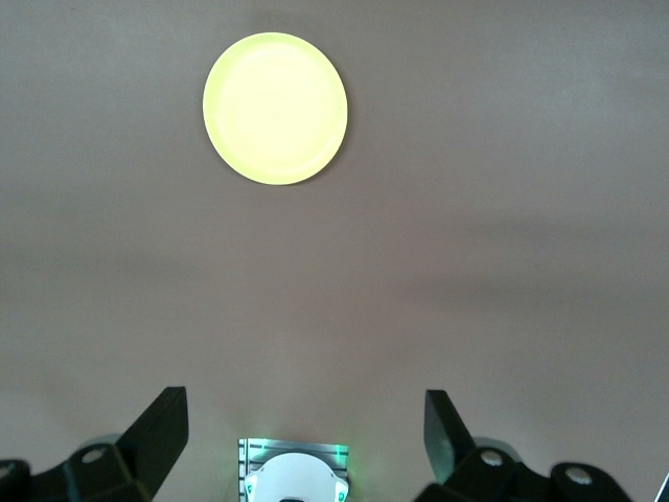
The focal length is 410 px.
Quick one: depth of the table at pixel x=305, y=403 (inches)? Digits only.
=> 26.8
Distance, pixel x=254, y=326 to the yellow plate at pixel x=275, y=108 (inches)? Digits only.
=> 12.9
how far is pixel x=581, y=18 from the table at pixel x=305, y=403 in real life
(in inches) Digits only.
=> 26.4
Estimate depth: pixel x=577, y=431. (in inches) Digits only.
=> 27.0
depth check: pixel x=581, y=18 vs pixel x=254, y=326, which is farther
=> pixel x=254, y=326
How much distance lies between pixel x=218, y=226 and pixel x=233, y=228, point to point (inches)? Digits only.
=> 0.8
